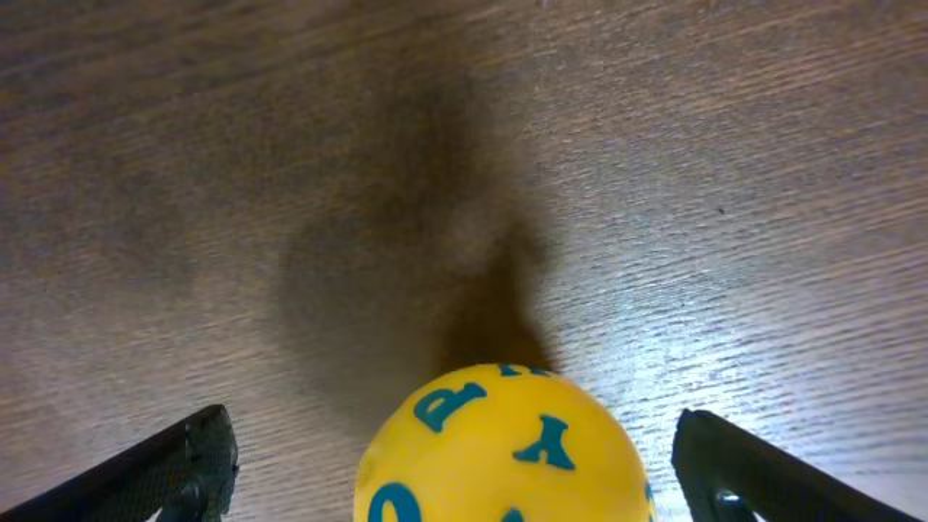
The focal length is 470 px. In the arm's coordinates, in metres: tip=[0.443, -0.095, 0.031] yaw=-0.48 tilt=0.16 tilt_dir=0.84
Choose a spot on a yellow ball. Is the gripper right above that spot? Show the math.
Yellow ball: pixel (500, 448)
Going straight down, the gripper lands at: (458, 432)
Offset right in the picture ≈ 0.008 m
Offset up in the picture ≈ 0.004 m
Picture right, in the arm's axes = (cos(yaw), sin(yaw)) = (cos(-0.48), sin(-0.48)) = (0.887, -0.462)
Picture up, in the arm's axes = (-sin(yaw), cos(yaw)) = (0.462, 0.887)
Move = offset right · picture right + offset up · picture up = 0.008 · (0.887, -0.462) + 0.004 · (0.462, 0.887) = (0.009, 0.000) m
Target = tip + move = (0.443, -0.095) + (0.009, 0.000) = (0.452, -0.095) m
Distance to move = √(0.009² + 0.000²) = 0.009 m
Lined up (within 0.02 m)? 0.009 < 0.02, so yes
